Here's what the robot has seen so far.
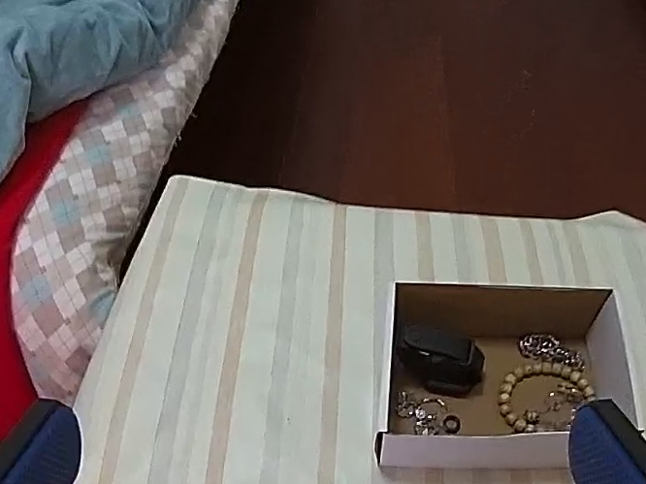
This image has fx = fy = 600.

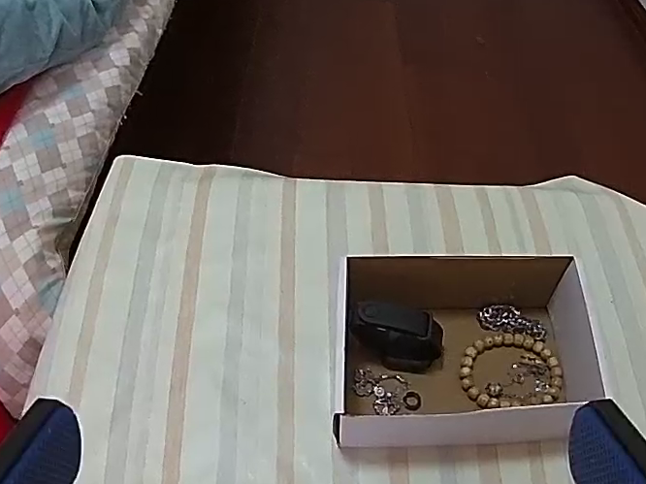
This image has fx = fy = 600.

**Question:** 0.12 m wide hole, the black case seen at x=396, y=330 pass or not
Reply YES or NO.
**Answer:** YES.

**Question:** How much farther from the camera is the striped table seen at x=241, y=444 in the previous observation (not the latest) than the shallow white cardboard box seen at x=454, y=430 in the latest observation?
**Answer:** 0.059 m.

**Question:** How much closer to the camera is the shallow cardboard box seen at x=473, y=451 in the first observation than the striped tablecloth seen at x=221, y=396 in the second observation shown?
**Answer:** 0.061 m.

